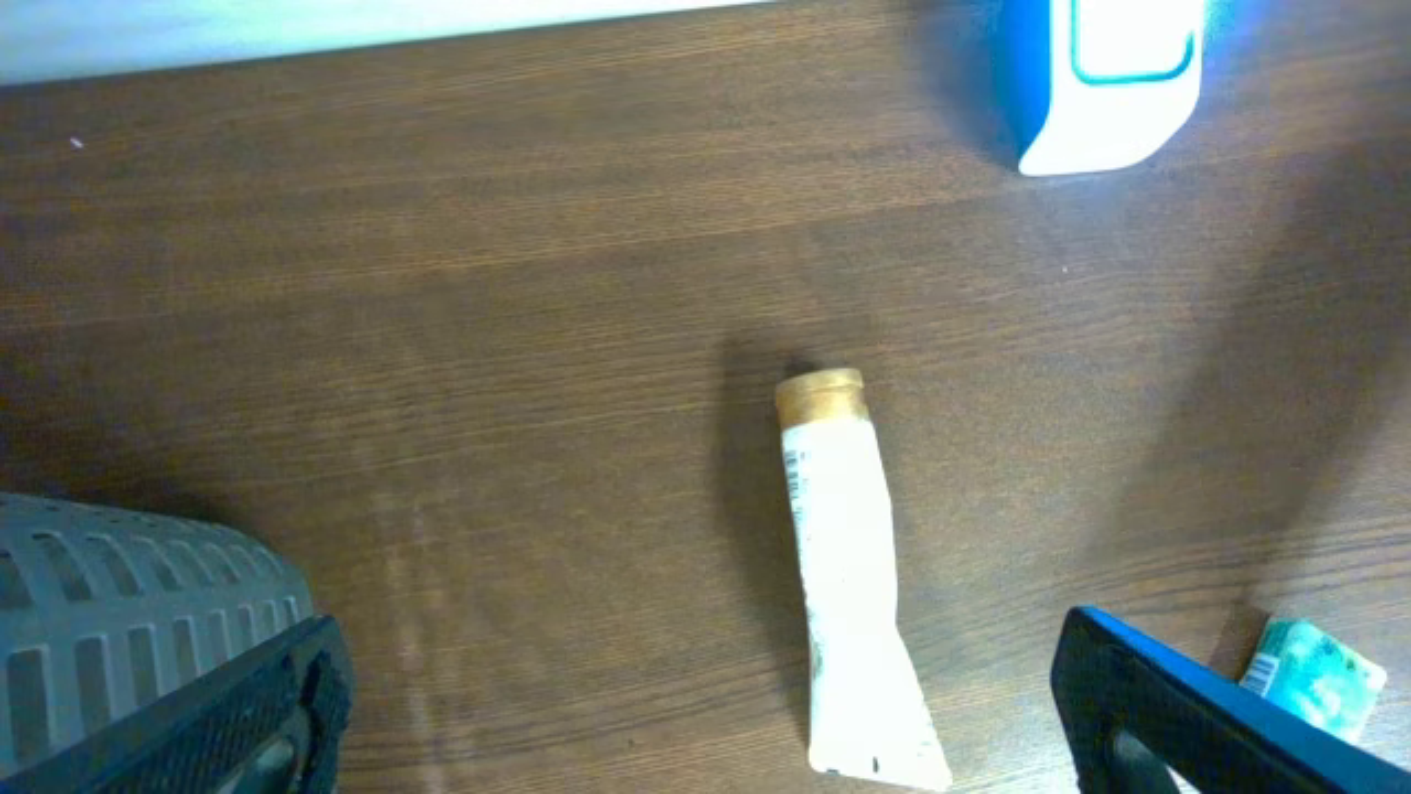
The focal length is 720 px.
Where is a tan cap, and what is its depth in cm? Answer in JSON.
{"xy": [821, 395], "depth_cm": 38.2}
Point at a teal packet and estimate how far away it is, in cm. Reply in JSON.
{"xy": [1310, 673], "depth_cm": 39.9}
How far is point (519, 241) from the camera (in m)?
0.425
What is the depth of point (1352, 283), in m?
0.459
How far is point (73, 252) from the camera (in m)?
0.405
